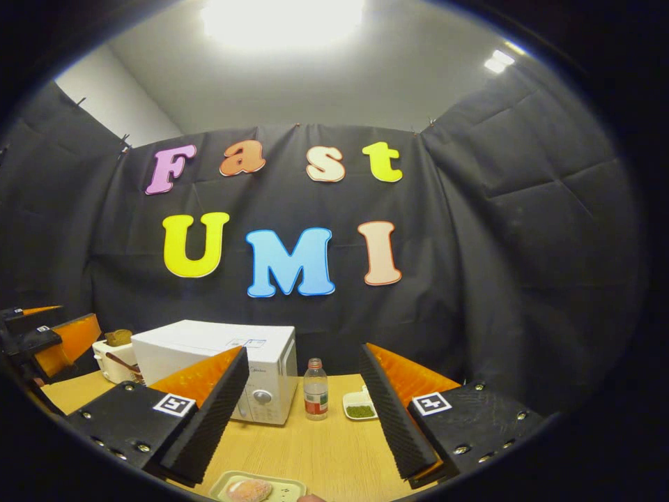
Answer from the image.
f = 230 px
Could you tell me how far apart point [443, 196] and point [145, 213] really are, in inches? ~59.0 in
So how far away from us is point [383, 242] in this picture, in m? ~0.951 m
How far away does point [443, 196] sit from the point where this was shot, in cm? ~99.2 cm
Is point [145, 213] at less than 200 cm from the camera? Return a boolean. true
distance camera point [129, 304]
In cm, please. ~70.5 cm
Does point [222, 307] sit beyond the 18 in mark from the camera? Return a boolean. true
